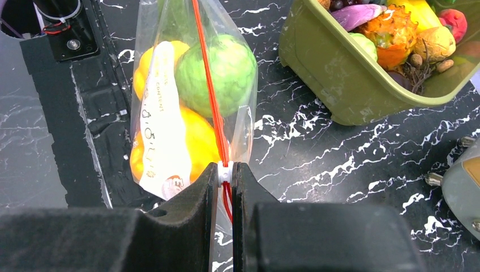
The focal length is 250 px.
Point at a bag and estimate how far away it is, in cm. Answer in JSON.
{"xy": [174, 139], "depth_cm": 18.2}
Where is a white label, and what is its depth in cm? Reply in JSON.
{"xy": [167, 162], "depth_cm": 18.1}
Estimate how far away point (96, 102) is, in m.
0.397
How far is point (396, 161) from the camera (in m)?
0.465
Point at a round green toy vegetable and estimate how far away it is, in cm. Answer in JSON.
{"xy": [232, 62], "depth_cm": 19.1}
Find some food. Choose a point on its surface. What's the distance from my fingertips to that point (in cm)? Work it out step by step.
Where the fingertips would meet: at (226, 166), depth ≈ 14.9 cm
Food: at (390, 30), depth ≈ 39.2 cm
Ahead = object depth − fingertip depth = 39.2 − 14.9 = 24.3 cm
Right of the fingertips ≈ 25.1 cm
Down from the fingertips ≈ -19.1 cm
Straight-line distance = √(ahead² + right² + down²) = √(24.3² + 25.1² + (-19.1)²) = 39.8 cm
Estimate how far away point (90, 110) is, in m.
0.393
